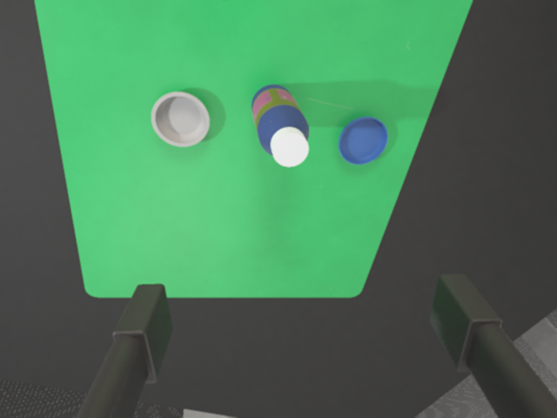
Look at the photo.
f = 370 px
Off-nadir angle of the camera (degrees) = 35
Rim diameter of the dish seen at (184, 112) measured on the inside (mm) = 50
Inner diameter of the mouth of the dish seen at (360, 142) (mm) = 55
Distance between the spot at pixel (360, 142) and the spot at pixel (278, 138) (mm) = 168
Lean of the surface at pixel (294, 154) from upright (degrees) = 90
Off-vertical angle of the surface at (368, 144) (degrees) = 90
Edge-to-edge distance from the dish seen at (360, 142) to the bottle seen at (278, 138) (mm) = 60
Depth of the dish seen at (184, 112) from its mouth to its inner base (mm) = 11
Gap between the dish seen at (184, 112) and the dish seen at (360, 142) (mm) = 146
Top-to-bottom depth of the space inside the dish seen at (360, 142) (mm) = 8
